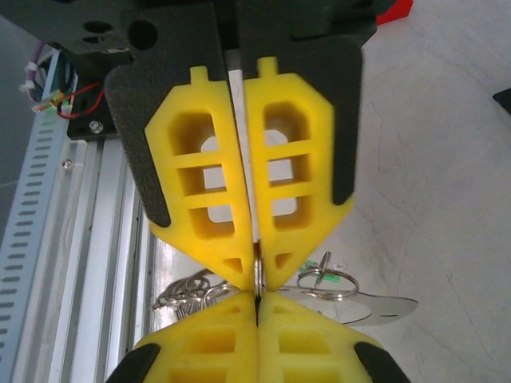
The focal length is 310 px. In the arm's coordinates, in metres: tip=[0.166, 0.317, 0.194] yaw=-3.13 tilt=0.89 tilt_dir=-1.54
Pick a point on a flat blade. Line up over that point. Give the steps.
Flat blade: pixel (375, 308)
Going straight down, the gripper lands at: (262, 327)
Offset right in the image ≈ 0.094 m
Offset up in the image ≈ 0.014 m
Image right, in the arm's axes = (cos(yaw), sin(yaw)) = (cos(-3.13), sin(-3.13)) = (-1.000, -0.012)
Image up, in the arm's axes = (-sin(yaw), cos(yaw)) = (0.012, -1.000)
Move = offset right × image right + offset up × image up = 0.094 × (-1.000, -0.012) + 0.014 × (0.012, -1.000) = (-0.094, -0.015) m
New position = tip + move = (0.166, 0.317) + (-0.094, -0.015) = (0.072, 0.302) m
Distance to move = √((-0.094)² + (-0.015)²) = 0.095 m
Lined up to begin with (within 0.02 m)? 0.095 ≥ 0.02, so no
